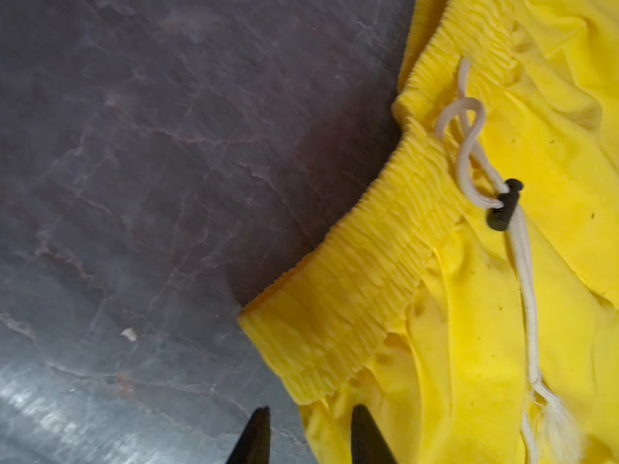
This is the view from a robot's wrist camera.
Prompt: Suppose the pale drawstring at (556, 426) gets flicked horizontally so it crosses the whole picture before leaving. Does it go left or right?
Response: Left

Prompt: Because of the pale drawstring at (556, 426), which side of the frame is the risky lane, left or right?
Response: Right

